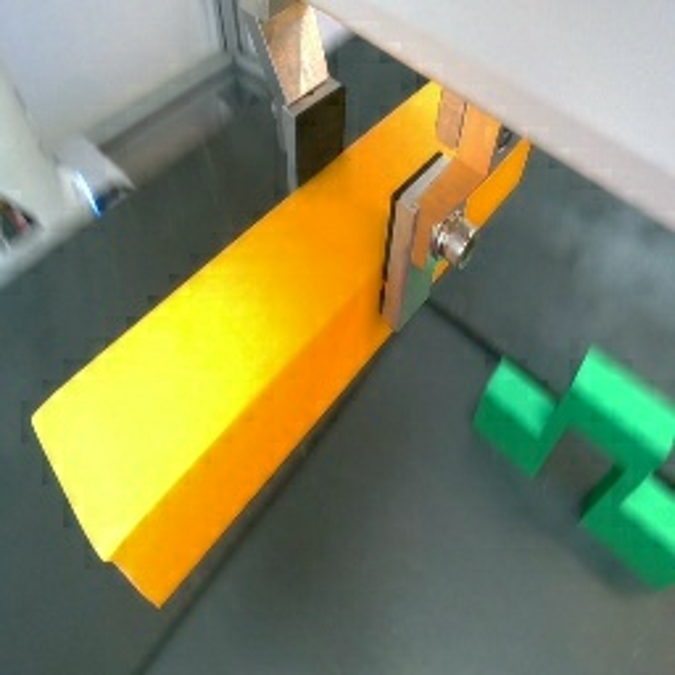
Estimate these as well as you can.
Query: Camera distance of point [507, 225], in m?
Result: 0.394m
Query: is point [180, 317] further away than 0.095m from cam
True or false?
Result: true
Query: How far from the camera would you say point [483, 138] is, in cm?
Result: 10.9cm
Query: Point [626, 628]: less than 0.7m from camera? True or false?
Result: true
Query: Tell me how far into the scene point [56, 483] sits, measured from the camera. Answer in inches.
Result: 10.1in
